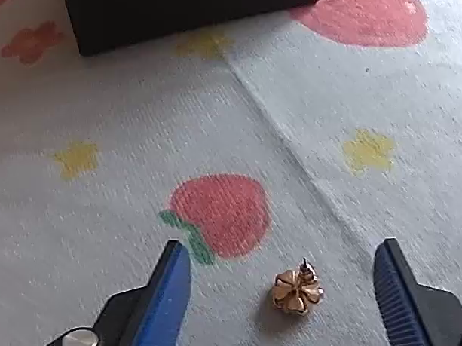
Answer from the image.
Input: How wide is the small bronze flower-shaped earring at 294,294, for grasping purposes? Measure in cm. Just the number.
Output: 1.5
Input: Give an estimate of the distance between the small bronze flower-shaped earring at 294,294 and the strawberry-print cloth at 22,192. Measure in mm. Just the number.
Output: 107
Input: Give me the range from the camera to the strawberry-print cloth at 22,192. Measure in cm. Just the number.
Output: 15.5
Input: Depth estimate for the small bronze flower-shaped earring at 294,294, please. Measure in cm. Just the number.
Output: 13.3
